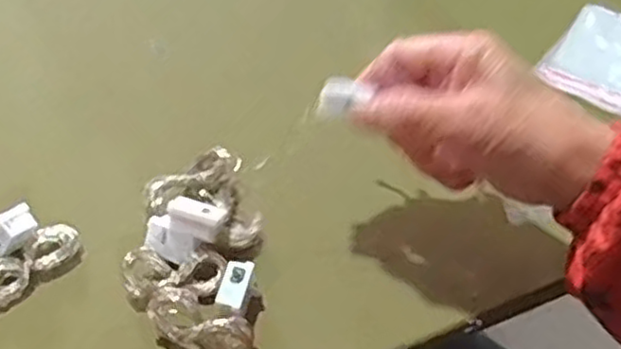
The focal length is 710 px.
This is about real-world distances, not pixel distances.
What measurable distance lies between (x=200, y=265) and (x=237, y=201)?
0.044 metres

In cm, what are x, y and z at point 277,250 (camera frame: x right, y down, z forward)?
(-1.8, 4.1, 38.5)

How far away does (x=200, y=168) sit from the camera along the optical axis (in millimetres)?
396

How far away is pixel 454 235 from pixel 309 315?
0.297ft

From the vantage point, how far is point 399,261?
37.5cm

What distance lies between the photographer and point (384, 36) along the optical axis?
497mm

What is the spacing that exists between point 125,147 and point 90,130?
1.00 inches

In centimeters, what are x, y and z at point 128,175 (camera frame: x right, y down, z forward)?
(-10.8, 0.1, 42.3)

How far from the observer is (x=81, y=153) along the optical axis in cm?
43.0

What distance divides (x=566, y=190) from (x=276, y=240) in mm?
155

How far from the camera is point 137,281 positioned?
357 mm

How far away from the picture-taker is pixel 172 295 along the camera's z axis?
338 mm

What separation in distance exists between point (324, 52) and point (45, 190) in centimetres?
20.1

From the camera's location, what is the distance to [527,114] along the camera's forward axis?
0.309m

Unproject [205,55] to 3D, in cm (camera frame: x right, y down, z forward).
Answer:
(-7.0, -8.0, 48.0)

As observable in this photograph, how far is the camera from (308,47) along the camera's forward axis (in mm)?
487

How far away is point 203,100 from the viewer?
0.455m

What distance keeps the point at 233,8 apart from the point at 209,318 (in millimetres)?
258
